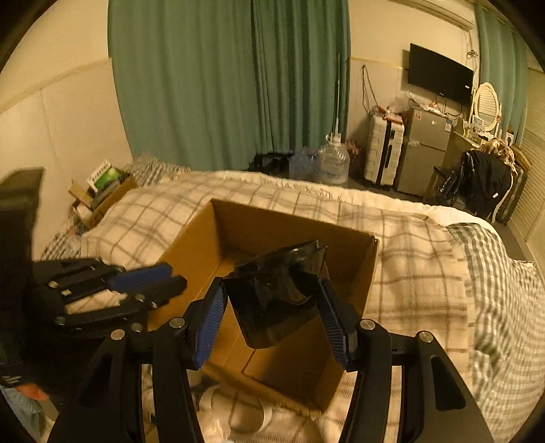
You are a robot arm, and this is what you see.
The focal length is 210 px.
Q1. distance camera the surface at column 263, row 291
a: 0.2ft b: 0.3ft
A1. b

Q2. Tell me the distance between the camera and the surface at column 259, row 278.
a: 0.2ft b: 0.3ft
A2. b

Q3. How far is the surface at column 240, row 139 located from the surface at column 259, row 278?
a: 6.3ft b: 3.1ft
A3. a

